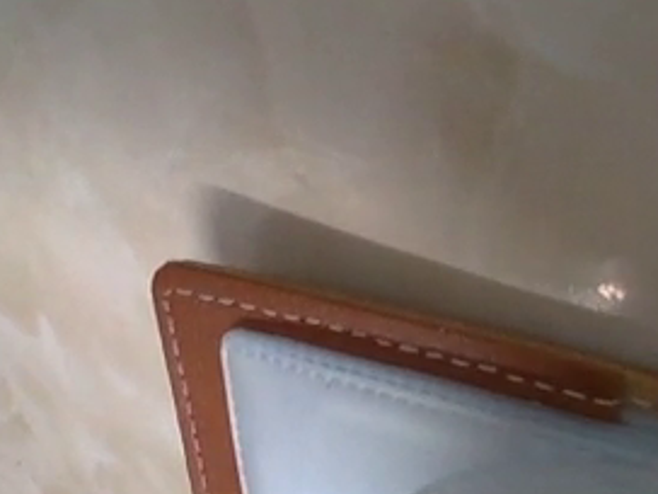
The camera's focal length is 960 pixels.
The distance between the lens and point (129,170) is 12.8 centimeters.
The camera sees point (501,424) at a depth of 9.0 centimeters.
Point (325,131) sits 10.2 centimeters from the camera.
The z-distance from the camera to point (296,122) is 10.5 centimeters.
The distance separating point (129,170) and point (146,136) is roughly 0.7 centimeters.
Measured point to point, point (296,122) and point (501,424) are 3.9 centimeters apart.
